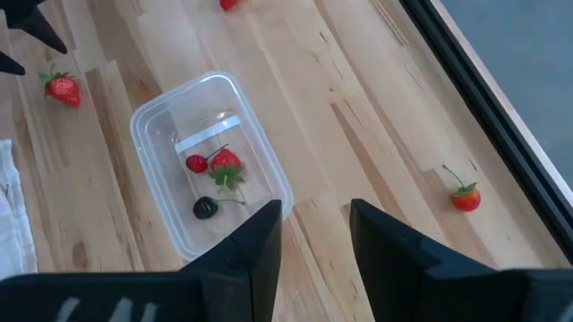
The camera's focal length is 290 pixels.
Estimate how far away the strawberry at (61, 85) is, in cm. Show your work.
True span ≈ 3.4 cm
Endpoints: (55, 98), (67, 74)
Span in the image = √((67 − 55)² + (98 − 74)²) = 27 px
Distance from the camera = focal length × true span ÷ span in the image = 290 × 3.4 ÷ 27 = 36.5 cm
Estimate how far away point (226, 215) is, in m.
0.325
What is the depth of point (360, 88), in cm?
34.9
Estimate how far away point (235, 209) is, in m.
0.326
